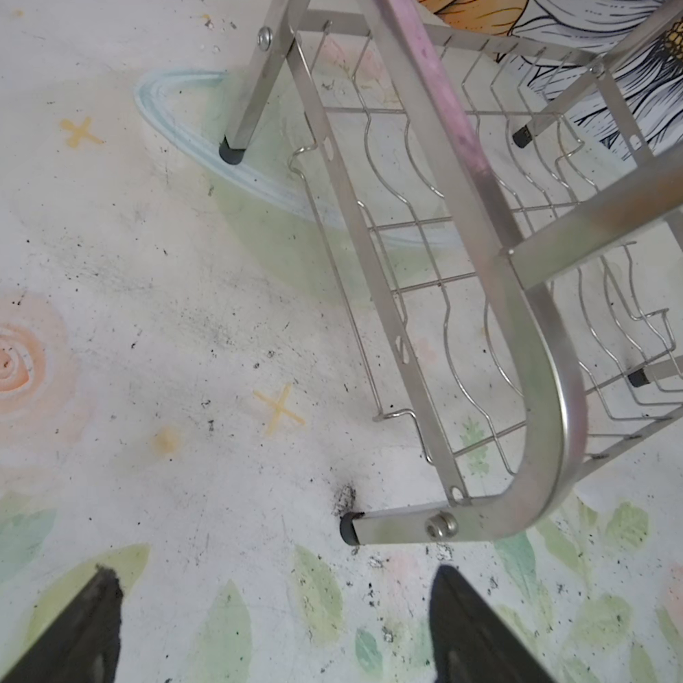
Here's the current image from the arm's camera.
Report fingertip-to-dish rack at [498, 230] range. Use cm. Tell me briefly.
Close to 10.6 cm.
